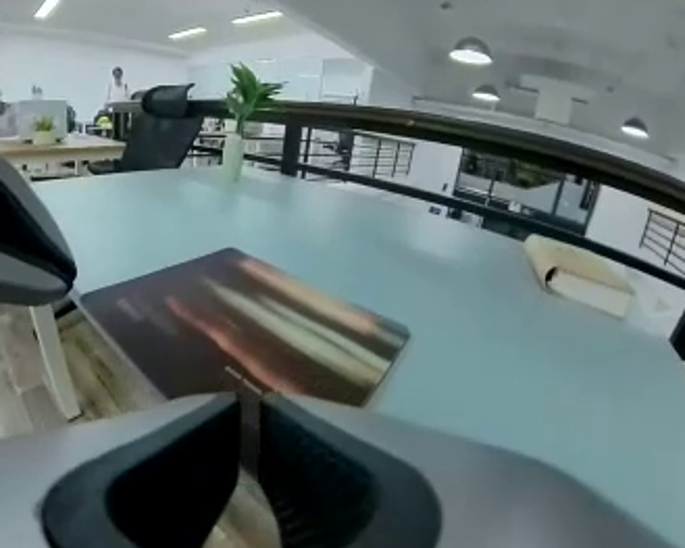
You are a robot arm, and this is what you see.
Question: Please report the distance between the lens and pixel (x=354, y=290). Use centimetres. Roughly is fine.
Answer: 35 cm.

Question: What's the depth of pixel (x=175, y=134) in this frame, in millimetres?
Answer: 1183 mm.

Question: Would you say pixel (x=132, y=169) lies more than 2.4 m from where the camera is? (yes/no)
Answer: No.

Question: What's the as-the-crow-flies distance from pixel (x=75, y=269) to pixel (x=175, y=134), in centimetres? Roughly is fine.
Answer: 134 cm.

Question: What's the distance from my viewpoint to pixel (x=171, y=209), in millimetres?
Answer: 470 mm.

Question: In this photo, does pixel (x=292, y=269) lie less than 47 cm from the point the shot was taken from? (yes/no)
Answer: Yes.

